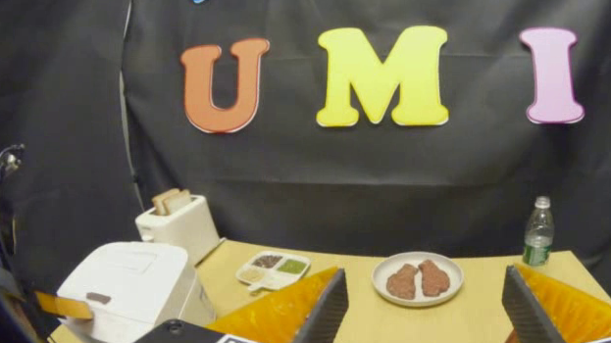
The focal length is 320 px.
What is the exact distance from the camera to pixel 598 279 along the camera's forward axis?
664 mm

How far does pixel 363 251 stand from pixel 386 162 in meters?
0.31

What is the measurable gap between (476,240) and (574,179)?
360 millimetres

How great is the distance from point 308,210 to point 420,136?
1.306 feet

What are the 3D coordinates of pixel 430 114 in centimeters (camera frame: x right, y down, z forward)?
(32.7, -17.5, 78.0)

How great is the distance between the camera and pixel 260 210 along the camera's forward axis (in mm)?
966

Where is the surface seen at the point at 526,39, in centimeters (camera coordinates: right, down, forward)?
(57.1, -41.8, 63.2)

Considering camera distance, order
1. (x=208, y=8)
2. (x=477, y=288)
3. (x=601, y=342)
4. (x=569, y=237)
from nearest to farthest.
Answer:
(x=601, y=342) < (x=477, y=288) < (x=569, y=237) < (x=208, y=8)

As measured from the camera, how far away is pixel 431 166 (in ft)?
2.61

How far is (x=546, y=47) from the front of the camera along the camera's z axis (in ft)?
2.01

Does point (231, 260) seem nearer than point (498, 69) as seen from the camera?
No

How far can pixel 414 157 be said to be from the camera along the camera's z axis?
0.81m

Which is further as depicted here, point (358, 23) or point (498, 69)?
point (358, 23)

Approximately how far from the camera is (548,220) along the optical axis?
49.3 cm

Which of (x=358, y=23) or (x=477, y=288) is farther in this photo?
(x=358, y=23)

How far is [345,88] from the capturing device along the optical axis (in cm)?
84.7

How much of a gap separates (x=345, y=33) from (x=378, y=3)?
139mm

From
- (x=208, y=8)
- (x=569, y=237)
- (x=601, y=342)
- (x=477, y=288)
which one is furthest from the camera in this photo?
(x=208, y=8)

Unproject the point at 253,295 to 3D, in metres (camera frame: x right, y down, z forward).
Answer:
(-0.144, 0.319, 0.682)

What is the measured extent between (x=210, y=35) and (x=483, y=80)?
0.86 meters

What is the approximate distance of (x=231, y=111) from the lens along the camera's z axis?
0.95 metres

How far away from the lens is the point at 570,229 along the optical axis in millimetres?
680

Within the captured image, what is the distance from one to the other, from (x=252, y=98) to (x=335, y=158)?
327 millimetres
